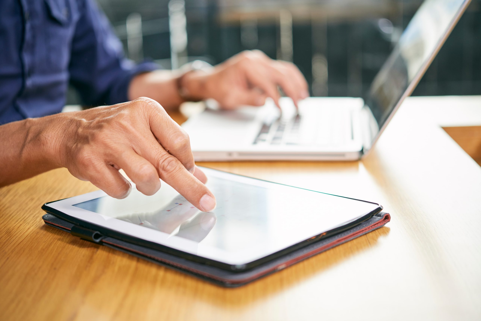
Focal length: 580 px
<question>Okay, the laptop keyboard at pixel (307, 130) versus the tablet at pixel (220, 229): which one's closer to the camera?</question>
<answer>The tablet is nearer.</answer>
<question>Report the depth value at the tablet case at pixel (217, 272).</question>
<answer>It's 40.3 cm away.</answer>
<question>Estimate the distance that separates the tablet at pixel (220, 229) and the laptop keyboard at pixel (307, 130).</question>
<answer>Somewhere around 34.3 cm.</answer>
